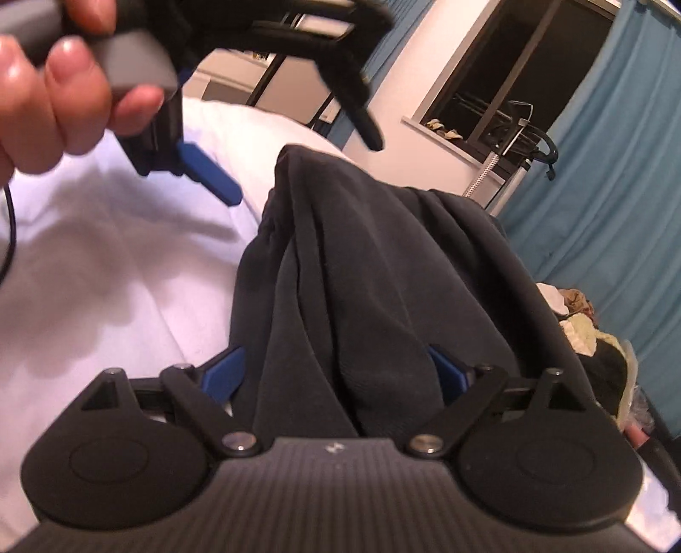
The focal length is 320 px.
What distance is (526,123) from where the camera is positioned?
3.012 feet

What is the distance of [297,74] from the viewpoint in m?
1.015

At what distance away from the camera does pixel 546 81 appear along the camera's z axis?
3.764ft

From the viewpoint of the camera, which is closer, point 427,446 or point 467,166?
point 427,446

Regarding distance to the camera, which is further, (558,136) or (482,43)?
(482,43)

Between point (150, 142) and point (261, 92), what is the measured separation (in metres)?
1.040

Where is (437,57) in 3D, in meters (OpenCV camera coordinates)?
(0.579, -1.240, 1.427)

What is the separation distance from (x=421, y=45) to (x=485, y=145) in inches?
28.54

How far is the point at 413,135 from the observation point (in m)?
1.591

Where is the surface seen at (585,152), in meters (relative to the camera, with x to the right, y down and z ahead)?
(1.094, -0.543, 0.997)

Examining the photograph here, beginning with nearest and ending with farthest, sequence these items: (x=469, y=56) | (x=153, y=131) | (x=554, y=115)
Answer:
(x=153, y=131) → (x=554, y=115) → (x=469, y=56)

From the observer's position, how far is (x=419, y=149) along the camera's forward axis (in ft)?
5.184

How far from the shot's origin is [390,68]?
1.580m

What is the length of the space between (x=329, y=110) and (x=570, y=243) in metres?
1.425

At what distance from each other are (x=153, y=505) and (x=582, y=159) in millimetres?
1578

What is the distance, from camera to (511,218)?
126.1 cm

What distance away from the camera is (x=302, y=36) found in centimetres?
11.3
